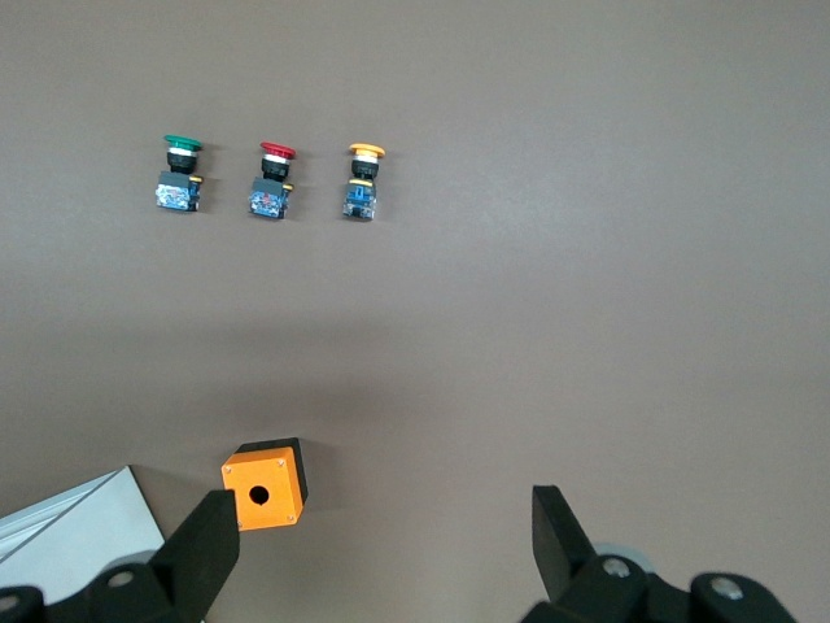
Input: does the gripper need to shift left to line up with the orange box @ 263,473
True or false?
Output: True
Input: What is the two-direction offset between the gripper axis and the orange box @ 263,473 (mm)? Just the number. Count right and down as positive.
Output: (-153, 156)
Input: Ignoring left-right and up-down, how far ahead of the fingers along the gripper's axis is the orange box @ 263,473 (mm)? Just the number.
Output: 365
